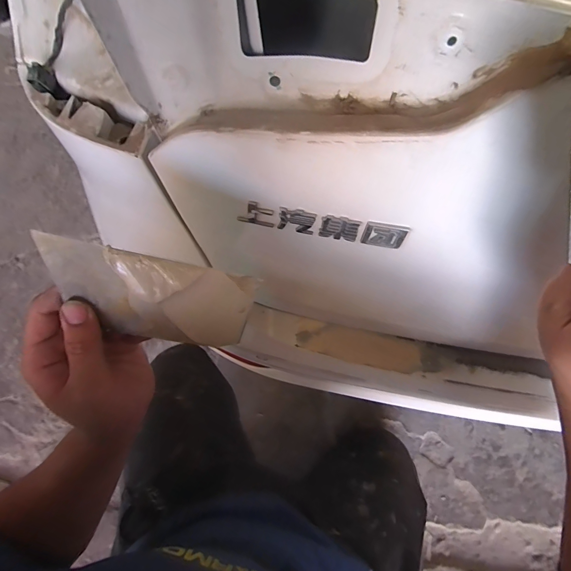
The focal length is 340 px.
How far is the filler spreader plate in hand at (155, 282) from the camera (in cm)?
24.5
